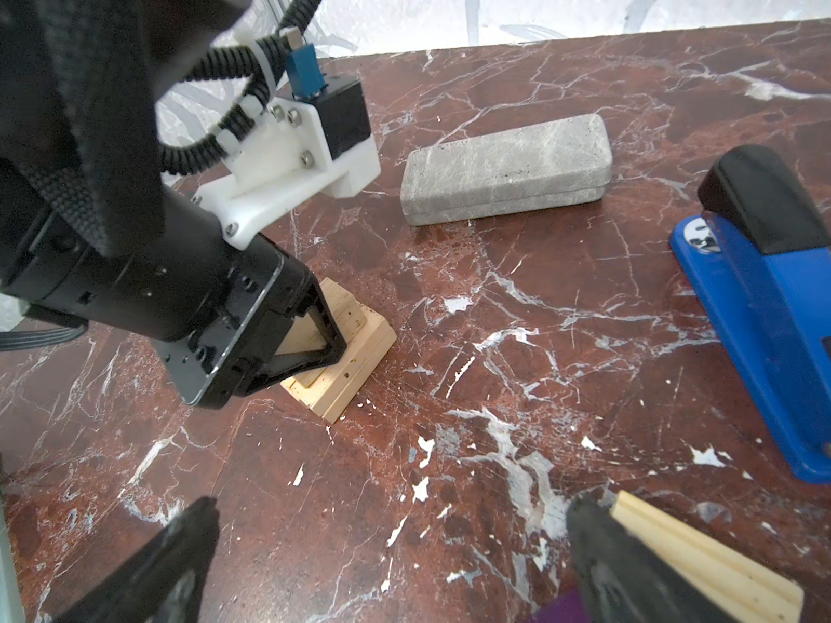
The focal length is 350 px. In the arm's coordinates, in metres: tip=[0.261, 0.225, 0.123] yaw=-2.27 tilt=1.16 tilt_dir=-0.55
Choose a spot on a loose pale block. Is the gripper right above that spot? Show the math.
Loose pale block: at (701, 556)
Going straight down, the gripper lands at: (458, 560)
Error right in the picture ~ 0.101 m
Error up in the picture ~ -0.004 m
Picture right, in the arm's axes = (cos(yaw), sin(yaw)) = (cos(-2.27), sin(-2.27)) = (-0.644, -0.765)
Picture up, in the arm's axes = (-sin(yaw), cos(yaw)) = (0.765, -0.644)
Move = error right * picture right + error up * picture up = 0.101 * (-0.644, -0.765) + (-0.004) * (0.765, -0.644) = (-0.068, -0.075) m
New position = tip + move = (0.261, 0.225) + (-0.068, -0.075) = (0.193, 0.150) m
Length of the move = sqrt((-0.068)**2 + (-0.075)**2) = 0.101 m
Lined up (within 0.02 m)? 0.101 >= 0.02, so no
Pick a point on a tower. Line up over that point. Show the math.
Tower: at (366, 351)
Going straight down, the gripper lands at: (458, 560)
Error right in the picture ~ -0.046 m
Error up in the picture ~ 0.113 m
Picture right, in the arm's axes = (cos(yaw), sin(yaw)) = (cos(-2.27), sin(-2.27)) = (-0.644, -0.765)
Picture up, in the arm's axes = (-sin(yaw), cos(yaw)) = (0.765, -0.644)
Move = error right * picture right + error up * picture up = -0.046 * (-0.644, -0.765) + 0.113 * (0.765, -0.644) = (0.116, -0.038) m
New position = tip + move = (0.261, 0.225) + (0.116, -0.038) = (0.377, 0.187) m
Length of the move = sqrt(0.116**2 + (-0.038)**2) = 0.122 m
Already lined up (within 0.02 m)? 0.122 >= 0.02, so no
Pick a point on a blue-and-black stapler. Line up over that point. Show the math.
Blue-and-black stapler: at (787, 323)
Going straight down, the gripper lands at: (458, 560)
Error right in the picture ~ 0.162 m
Error up in the picture ~ 0.073 m
Picture right, in the arm's axes = (cos(yaw), sin(yaw)) = (cos(-2.27), sin(-2.27)) = (-0.644, -0.765)
Picture up, in the arm's axes = (-sin(yaw), cos(yaw)) = (0.765, -0.644)
Move = error right * picture right + error up * picture up = 0.162 * (-0.644, -0.765) + 0.073 * (0.765, -0.644) = (-0.048, -0.171) m
New position = tip + move = (0.261, 0.225) + (-0.048, -0.171) = (0.213, 0.054) m
Length of the move = sqrt((-0.048)**2 + (-0.171)**2) = 0.178 m
Already lined up (within 0.02 m)? 0.178 >= 0.02, so no
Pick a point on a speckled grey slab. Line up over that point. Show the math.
Speckled grey slab: at (504, 167)
Going straight down, the gripper lands at: (458, 560)
Error right in the picture ~ 0.074 m
Error up in the picture ~ 0.238 m
Picture right, in the arm's axes = (cos(yaw), sin(yaw)) = (cos(-2.27), sin(-2.27)) = (-0.644, -0.765)
Picture up, in the arm's axes = (-sin(yaw), cos(yaw)) = (0.765, -0.644)
Move = error right * picture right + error up * picture up = 0.074 * (-0.644, -0.765) + 0.238 * (0.765, -0.644) = (0.134, -0.210) m
New position = tip + move = (0.261, 0.225) + (0.134, -0.210) = (0.395, 0.015) m
Length of the move = sqrt(0.134**2 + (-0.210)**2) = 0.249 m
Already lined up (within 0.02 m)? 0.249 >= 0.02, so no
